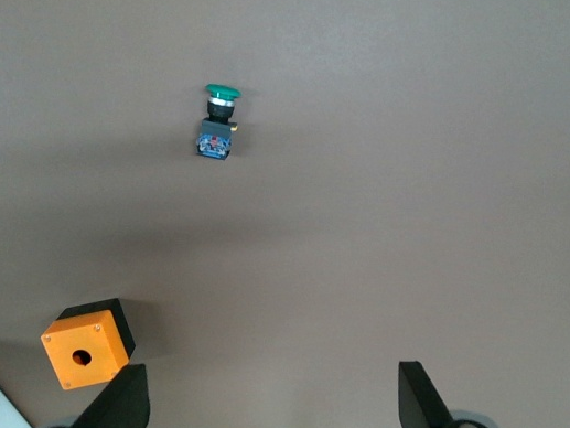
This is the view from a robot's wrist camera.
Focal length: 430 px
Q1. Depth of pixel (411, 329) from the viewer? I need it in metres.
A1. Close to 0.593 m.

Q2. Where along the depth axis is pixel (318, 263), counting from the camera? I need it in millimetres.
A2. Pixel (318, 263) sits about 558 mm away.

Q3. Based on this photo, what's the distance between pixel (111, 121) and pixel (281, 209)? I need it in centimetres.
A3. My estimate is 22.3 cm.

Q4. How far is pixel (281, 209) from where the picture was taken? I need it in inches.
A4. It's 21.1 in away.

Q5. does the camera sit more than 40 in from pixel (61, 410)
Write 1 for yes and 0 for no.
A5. 0

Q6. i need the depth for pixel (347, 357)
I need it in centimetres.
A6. It's about 60.3 cm away.

